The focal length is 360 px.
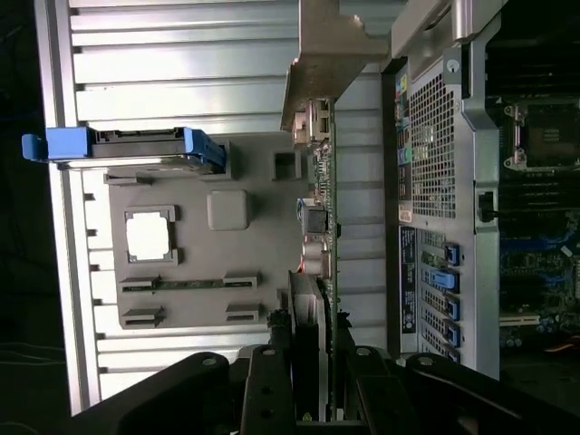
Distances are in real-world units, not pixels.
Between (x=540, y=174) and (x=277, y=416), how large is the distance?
42.1cm

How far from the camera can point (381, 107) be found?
38.3cm

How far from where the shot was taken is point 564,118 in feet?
1.233

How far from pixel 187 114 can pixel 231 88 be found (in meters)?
0.057

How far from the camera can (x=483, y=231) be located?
23.3 cm

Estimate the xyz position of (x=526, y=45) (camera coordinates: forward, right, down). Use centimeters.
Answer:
(36.9, 24.9, -18.4)

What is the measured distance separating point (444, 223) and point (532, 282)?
19.6 centimetres

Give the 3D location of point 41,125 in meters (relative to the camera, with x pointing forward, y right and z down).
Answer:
(1.254, -0.881, -0.343)

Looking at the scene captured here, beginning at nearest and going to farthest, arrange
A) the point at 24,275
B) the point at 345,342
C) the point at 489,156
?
the point at 345,342 → the point at 489,156 → the point at 24,275

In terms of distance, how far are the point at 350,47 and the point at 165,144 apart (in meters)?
0.177

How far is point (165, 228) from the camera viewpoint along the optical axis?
0.377 meters

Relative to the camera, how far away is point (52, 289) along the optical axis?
128.8cm

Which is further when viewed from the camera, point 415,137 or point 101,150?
point 415,137

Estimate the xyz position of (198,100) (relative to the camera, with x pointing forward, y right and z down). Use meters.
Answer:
(0.390, -0.099, -0.134)

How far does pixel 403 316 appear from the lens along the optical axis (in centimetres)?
39.0

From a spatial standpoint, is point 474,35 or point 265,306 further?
point 265,306

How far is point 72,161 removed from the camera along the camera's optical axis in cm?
24.2

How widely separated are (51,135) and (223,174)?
0.151 metres

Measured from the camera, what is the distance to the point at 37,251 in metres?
1.281

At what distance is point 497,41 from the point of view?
35.9cm

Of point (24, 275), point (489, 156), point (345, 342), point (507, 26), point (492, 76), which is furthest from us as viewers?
point (24, 275)

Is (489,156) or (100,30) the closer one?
(489,156)

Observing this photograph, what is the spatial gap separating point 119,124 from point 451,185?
34.4cm
